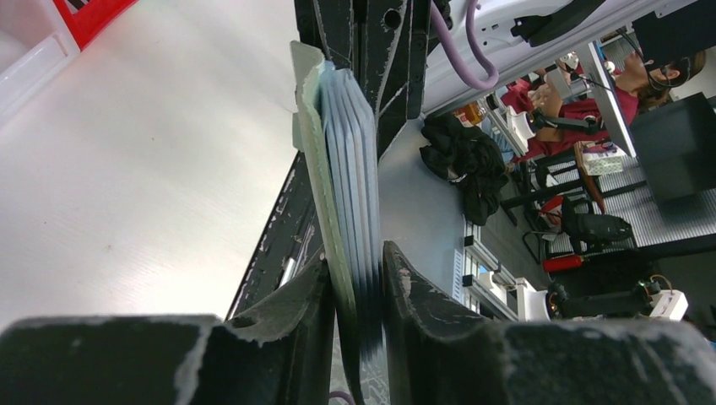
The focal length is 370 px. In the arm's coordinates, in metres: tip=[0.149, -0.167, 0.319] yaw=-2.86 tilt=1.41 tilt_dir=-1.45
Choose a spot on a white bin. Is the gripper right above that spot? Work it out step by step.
White bin: pixel (38, 45)
Where the gripper would land: (132, 327)
Error right in the image ≈ -0.144 m
Error up in the image ≈ 0.224 m
Image right, in the arm's axes = (cos(yaw), sin(yaw)) = (cos(-2.86), sin(-2.86)) = (-0.961, -0.278)
Image up, in the arm's axes = (-sin(yaw), cos(yaw)) = (0.278, -0.961)
Move = error right × image right + error up × image up = -0.144 × (-0.961, -0.278) + 0.224 × (0.278, -0.961) = (0.201, -0.175) m
New position = tip + move = (0.149, -0.167) + (0.201, -0.175) = (0.350, -0.342) m
Length of the move = √(0.201² + (-0.175)²) = 0.267 m
Lined up (within 0.02 m)? 0.267 ≥ 0.02, so no
